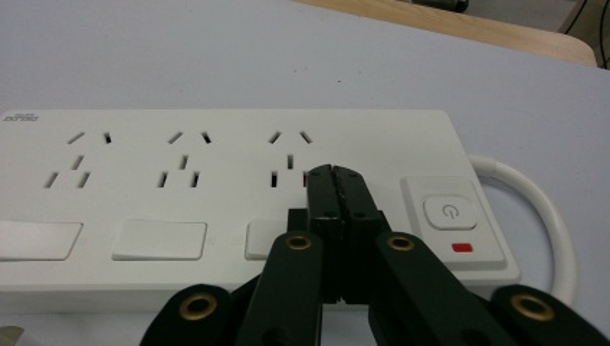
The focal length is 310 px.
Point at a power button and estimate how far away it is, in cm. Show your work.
Pixel: (449, 209)
Endpoints: (426, 213), (474, 213)
Size in the image = 474 − 426 = 48 px
Actual size ≈ 1.7 cm
Depth = focal length × actual size ÷ size in the image = 310 × 1.7 ÷ 48 = 11.0 cm
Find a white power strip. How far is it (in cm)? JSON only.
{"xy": [148, 195], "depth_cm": 11.8}
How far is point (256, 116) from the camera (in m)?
0.146
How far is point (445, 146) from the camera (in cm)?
13.7
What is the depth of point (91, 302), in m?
0.102
